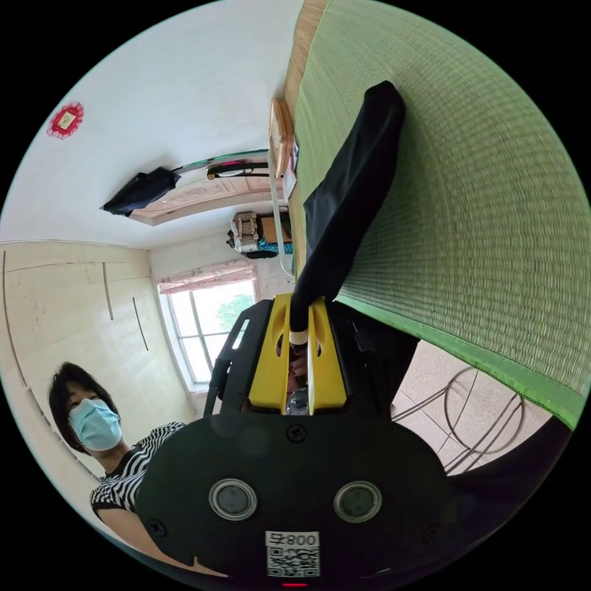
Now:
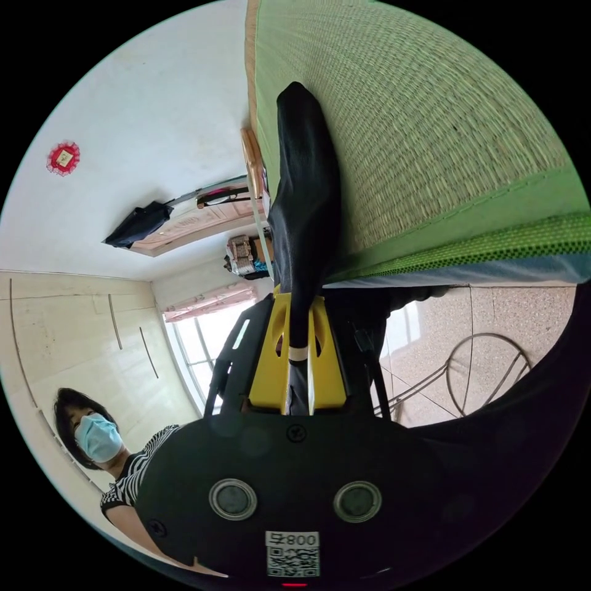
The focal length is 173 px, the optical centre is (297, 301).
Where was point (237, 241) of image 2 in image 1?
[244, 217]
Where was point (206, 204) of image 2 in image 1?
[217, 176]
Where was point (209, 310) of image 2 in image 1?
[205, 285]
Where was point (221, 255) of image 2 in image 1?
[225, 230]
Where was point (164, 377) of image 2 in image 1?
[153, 349]
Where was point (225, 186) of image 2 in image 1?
[240, 158]
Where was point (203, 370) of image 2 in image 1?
[194, 345]
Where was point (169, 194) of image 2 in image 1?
[178, 160]
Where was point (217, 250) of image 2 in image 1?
[221, 224]
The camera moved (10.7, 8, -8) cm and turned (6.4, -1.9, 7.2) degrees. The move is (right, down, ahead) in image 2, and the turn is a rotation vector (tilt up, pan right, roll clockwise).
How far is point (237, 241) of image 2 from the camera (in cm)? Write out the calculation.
Match in image 1: (244, 217)
Lens distortion: too large to triangulate
Depth by eye ≈ 259.9 cm
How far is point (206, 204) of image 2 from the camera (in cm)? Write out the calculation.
Match in image 1: (217, 176)
Lens distortion: too large to triangulate
Depth by eye ≈ 136.0 cm
